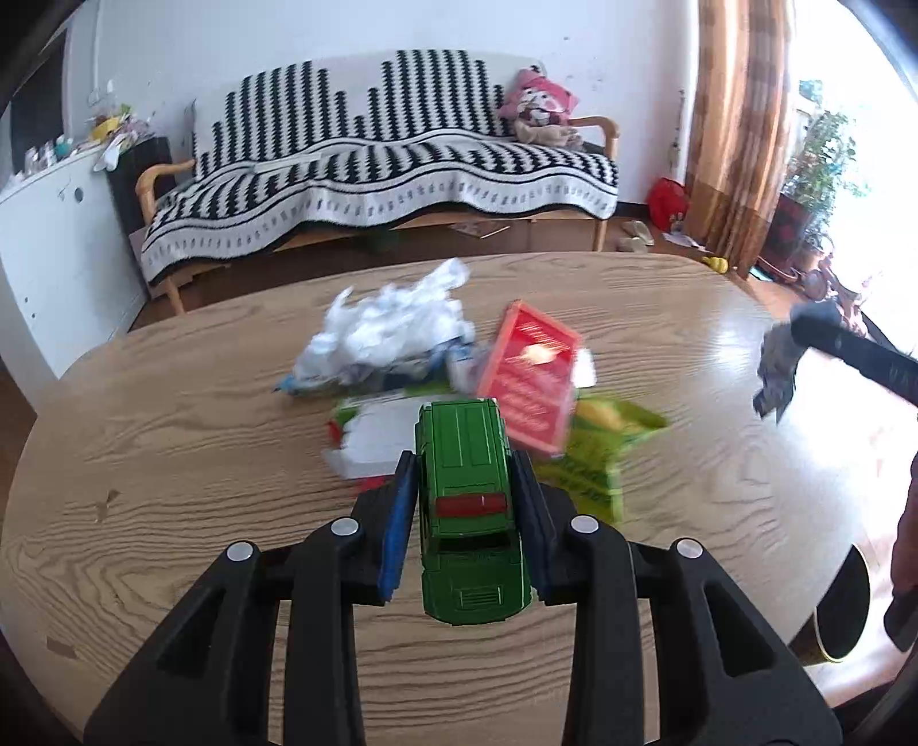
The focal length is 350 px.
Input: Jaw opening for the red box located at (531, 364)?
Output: 53 millimeters
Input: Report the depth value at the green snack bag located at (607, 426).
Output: 191 millimeters
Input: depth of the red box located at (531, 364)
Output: 198 millimeters
